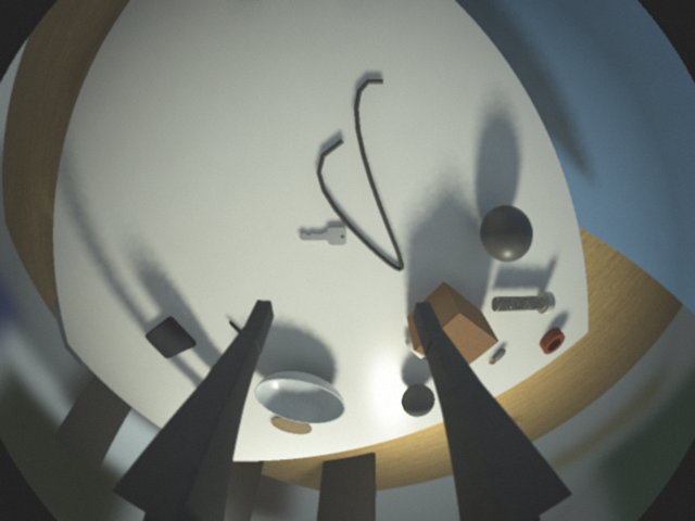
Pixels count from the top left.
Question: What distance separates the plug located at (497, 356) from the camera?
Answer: From the lens, the plug located at (497, 356) is about 0.314 meters away.

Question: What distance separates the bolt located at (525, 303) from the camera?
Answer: From the lens, the bolt located at (525, 303) is about 0.249 meters away.

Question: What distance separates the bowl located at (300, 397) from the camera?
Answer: From the lens, the bowl located at (300, 397) is about 0.385 meters away.

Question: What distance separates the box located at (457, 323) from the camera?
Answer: From the lens, the box located at (457, 323) is about 0.220 meters away.

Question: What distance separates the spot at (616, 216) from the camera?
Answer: From the lens, the spot at (616, 216) is about 0.294 meters away.

